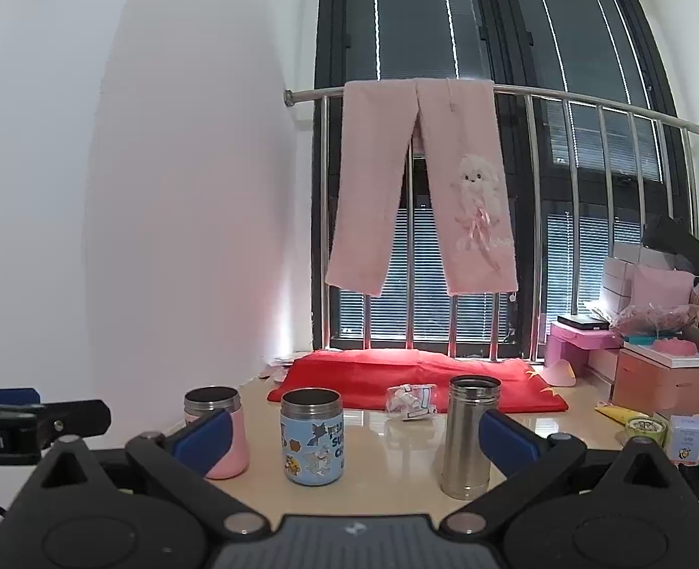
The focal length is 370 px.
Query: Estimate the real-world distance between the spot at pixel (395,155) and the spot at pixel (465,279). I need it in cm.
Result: approx 41.3 centimetres
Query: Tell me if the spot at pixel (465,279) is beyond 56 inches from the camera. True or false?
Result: False
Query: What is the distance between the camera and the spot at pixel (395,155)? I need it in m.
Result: Close to 1.066 metres.
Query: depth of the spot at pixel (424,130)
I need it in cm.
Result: Its depth is about 105.3 centimetres.
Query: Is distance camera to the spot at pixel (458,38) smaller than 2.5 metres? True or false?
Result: True
